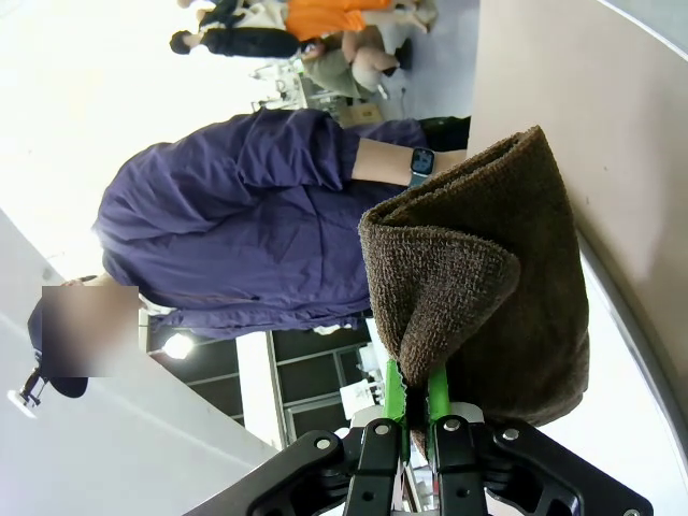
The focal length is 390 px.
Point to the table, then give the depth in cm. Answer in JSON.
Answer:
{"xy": [581, 65], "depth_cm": 18.7}

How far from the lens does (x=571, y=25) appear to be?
0.588 feet

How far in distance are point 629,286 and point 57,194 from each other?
14.333ft

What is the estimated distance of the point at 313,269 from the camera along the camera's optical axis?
27.57 inches

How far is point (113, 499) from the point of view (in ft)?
5.889

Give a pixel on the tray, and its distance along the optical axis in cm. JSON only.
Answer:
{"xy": [650, 431], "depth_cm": 18.6}

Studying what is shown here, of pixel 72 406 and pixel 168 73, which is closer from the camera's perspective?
pixel 72 406

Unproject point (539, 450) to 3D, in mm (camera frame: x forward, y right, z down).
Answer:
(82, 50, 45)

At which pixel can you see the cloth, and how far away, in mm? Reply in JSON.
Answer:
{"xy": [495, 280], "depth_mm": 106}

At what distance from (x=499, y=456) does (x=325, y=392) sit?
20.815ft

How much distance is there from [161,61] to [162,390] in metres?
2.716

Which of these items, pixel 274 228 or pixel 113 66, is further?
pixel 113 66

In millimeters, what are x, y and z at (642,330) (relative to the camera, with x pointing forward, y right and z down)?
(192, 191, 38)

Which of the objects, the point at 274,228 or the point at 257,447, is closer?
the point at 274,228

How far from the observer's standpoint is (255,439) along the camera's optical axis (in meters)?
4.891

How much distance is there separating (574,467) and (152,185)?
2.274ft

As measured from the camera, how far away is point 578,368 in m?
0.142

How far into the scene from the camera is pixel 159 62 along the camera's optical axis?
2684 mm

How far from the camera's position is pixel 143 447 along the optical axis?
234.2cm

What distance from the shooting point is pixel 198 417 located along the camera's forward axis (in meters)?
3.399
